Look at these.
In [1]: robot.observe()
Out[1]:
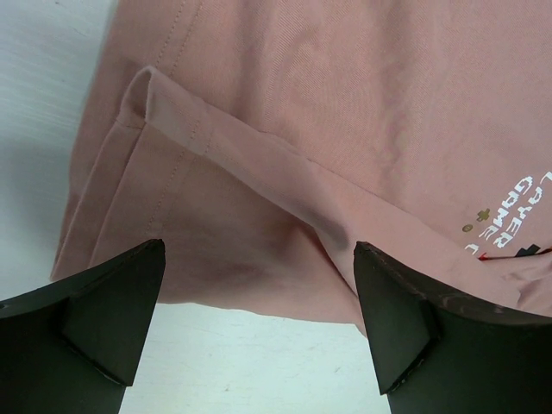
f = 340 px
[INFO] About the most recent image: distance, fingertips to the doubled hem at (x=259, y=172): 33 millimeters.
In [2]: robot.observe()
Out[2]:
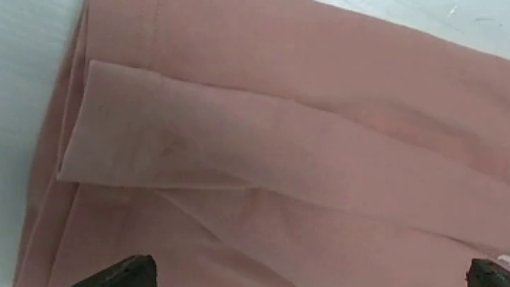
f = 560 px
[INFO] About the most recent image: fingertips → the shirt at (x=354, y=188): 146 millimeters.
